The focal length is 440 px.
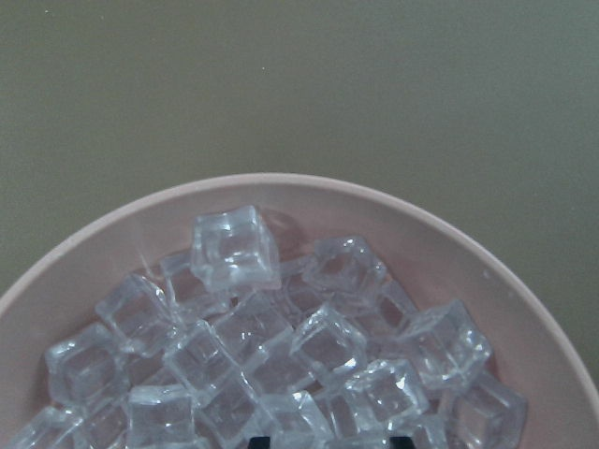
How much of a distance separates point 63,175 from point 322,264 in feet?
0.514

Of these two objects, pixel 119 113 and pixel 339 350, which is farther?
pixel 119 113

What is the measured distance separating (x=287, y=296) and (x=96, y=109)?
0.522 feet

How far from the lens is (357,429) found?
15.9 cm

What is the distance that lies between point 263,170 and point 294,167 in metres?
0.017

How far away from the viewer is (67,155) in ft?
0.769

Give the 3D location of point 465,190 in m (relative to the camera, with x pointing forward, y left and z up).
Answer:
(0.232, -0.088, 0.020)

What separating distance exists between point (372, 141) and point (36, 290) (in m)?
0.172

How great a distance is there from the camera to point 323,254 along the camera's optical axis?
164 millimetres

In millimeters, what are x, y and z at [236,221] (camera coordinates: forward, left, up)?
(147, 21, 2)

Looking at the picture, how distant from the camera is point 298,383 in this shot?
16.5 cm

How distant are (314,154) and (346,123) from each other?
25 millimetres

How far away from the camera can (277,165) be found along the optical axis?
0.766ft

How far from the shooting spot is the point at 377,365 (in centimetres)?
16.4

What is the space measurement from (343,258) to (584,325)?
0.145 m

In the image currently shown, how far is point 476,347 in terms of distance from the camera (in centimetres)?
15.5

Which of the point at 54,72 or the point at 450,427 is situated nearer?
the point at 450,427

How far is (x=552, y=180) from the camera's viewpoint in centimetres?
23.3

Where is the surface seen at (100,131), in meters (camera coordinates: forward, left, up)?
(0.237, 0.109, 0.052)

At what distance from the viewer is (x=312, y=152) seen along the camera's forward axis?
0.772 feet
